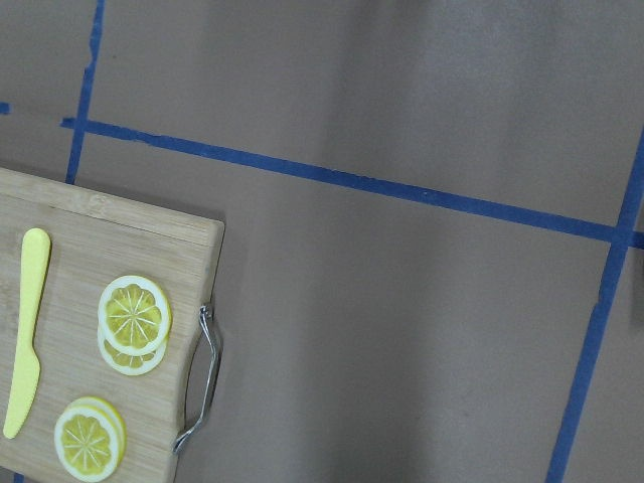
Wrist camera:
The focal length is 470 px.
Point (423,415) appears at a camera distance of 12.6 inches.
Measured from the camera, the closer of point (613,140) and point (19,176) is point (613,140).
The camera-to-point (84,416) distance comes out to 13.9 inches.
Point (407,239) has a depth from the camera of 12.5 inches.
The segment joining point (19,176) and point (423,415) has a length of 14.0 inches.
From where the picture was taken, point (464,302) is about 12.3 inches away.
